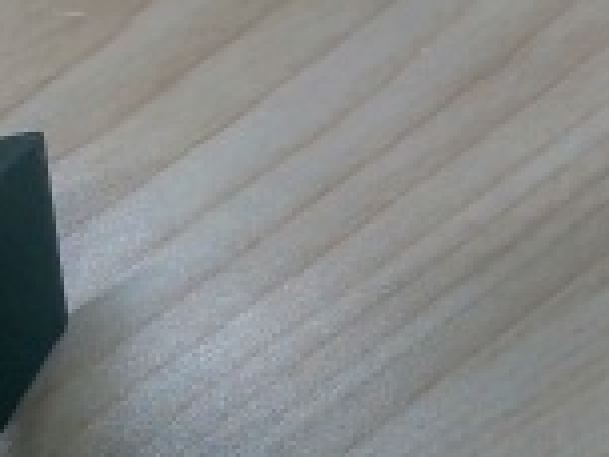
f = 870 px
Depth check: which is nearer the camera, the spot at pixel (10, 166) or the spot at pixel (74, 398)?
the spot at pixel (10, 166)

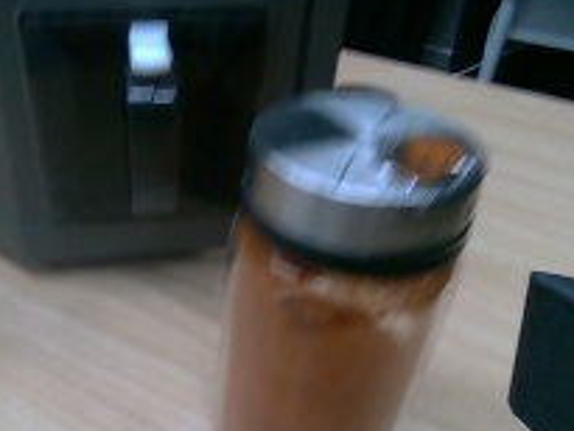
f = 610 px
Depth check: which is nearer the camera, the spot at pixel (93, 342) or the spot at pixel (373, 286)?
the spot at pixel (373, 286)

